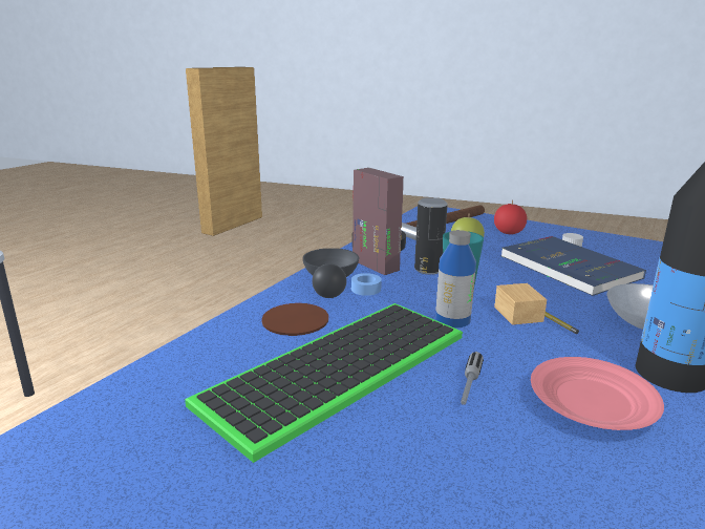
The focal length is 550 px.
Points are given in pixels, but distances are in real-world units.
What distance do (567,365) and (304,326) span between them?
1.204 ft

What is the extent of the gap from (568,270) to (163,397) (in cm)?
71.2

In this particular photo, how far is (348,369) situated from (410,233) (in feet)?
1.820

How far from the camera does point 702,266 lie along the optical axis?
607 millimetres

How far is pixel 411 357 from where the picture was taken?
0.716 metres

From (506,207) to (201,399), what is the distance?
824 millimetres

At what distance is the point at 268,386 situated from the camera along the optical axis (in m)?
0.650

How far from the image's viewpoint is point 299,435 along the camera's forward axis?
1.941 feet

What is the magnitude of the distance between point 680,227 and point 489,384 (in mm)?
290

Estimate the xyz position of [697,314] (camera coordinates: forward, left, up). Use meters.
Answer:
(0.626, -0.404, -0.058)

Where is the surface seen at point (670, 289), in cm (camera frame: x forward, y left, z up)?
(63.9, -38.0, -2.9)

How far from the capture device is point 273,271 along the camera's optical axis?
105.30 inches

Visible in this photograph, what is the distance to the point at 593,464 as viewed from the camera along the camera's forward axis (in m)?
0.549

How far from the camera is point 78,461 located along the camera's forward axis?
1.842ft

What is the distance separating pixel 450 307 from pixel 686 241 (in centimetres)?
32.1

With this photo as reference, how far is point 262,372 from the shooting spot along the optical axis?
67.9cm

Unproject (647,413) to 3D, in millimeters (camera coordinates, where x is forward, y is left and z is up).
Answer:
(605, -333, -168)

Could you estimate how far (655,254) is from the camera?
3.683 feet
